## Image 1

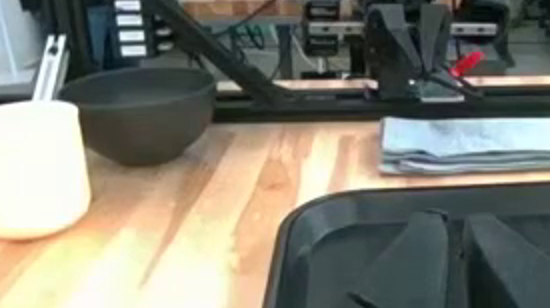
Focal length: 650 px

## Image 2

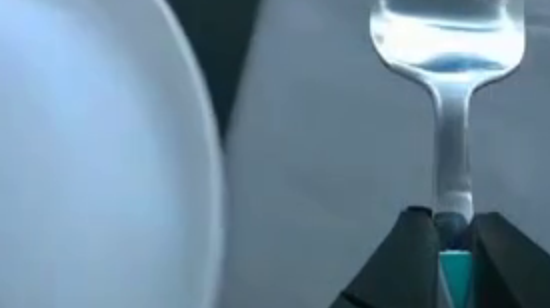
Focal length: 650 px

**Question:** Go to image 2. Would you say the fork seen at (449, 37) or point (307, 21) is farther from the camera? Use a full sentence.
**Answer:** From the camera's viewpoint, the farther of the fork seen at (449, 37) and point (307, 21) is point (307, 21).

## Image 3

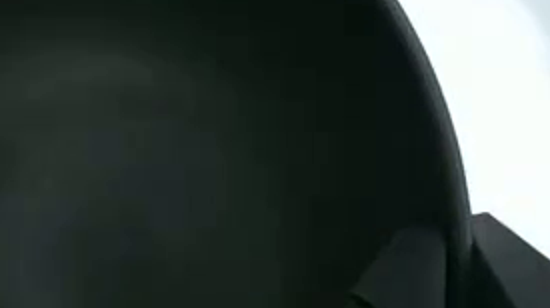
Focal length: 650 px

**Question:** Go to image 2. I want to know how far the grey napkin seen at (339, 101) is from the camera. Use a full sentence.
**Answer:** The distance from the camera to the grey napkin seen at (339, 101) comes out to 22.9 cm.

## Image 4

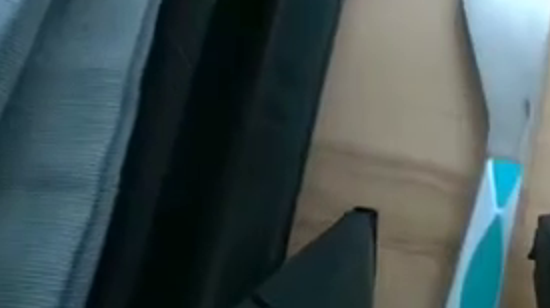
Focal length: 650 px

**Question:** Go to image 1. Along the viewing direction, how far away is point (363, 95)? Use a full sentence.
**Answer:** Seen from the camera, point (363, 95) lies at a depth of 81.2 cm.

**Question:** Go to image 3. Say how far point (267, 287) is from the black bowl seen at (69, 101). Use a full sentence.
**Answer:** From point (267, 287) to the black bowl seen at (69, 101) it is 6.0 cm.

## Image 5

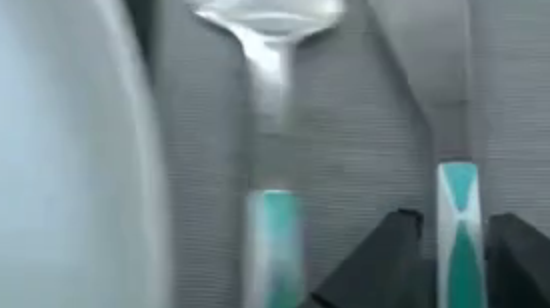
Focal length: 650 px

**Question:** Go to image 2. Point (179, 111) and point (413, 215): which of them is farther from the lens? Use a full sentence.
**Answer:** Of point (179, 111) and point (413, 215), the one sitting further away is point (179, 111).

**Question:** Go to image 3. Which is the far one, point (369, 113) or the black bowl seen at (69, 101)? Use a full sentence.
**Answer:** Of point (369, 113) and the black bowl seen at (69, 101), the one farther from the camera is the black bowl seen at (69, 101).

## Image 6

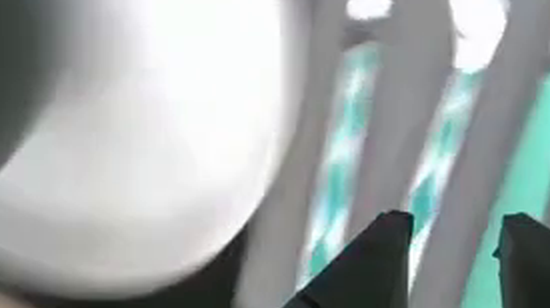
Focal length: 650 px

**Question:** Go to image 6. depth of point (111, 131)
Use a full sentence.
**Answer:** Point (111, 131) lies at roughly 27.4 cm from the camera.

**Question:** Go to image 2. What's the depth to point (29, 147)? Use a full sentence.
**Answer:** The range from the camera to point (29, 147) is 22.7 cm.

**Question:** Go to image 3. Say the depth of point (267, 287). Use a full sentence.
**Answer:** Relative to the camera, point (267, 287) sits at a depth of 14.4 cm.

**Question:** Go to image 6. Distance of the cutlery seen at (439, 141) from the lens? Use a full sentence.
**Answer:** The cutlery seen at (439, 141) lies at roughly 19.8 cm from the camera.

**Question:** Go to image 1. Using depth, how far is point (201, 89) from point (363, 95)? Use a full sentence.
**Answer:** Between point (201, 89) and point (363, 95), the distance is 23.1 cm.

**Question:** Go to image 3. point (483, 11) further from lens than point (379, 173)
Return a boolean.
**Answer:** true

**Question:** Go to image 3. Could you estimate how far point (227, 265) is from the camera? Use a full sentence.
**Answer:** Point (227, 265) is at a depth of 14.6 cm.

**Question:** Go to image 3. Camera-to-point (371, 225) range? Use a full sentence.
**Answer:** Point (371, 225) lies at roughly 12.7 cm from the camera.

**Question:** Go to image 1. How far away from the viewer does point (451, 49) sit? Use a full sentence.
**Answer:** Along the camera's viewing axis, point (451, 49) is 61.1 cm out.

